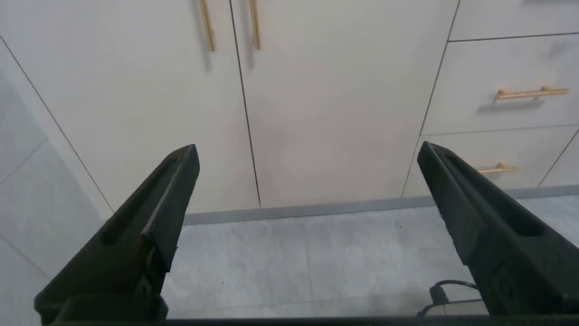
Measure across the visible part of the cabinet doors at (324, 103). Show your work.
Actual size ≈ 40.5 cm
Opposite edges: (247, 103), (427, 103)
Size in pixels = 427 − 247 = 180 px
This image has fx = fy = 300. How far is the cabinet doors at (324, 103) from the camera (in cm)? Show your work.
Distance = focal length × actual size / size in pixels = 300 × 40.5 / 180 = 67.5 cm
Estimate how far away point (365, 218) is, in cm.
94.4
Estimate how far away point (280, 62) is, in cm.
57.2
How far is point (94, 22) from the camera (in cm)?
49.5
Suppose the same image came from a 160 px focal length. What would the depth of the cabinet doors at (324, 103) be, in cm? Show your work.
Distance = focal length × actual size / size in pixels = 160 × 40.5 / 180 = 36.0 cm
